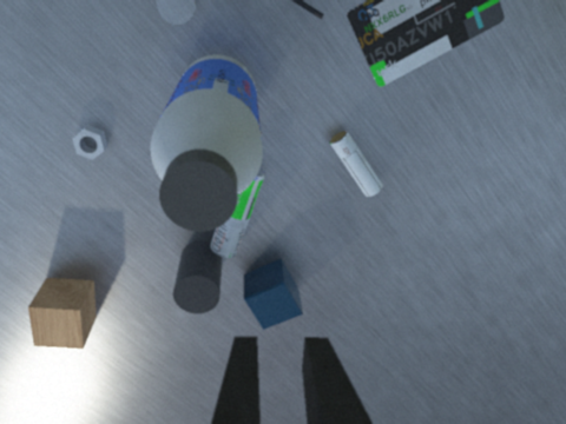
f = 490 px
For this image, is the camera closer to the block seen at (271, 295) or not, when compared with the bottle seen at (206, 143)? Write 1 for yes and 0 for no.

0

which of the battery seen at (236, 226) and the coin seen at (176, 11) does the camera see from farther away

The battery is the more distant one.

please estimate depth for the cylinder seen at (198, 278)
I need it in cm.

33.6 cm, roughly.

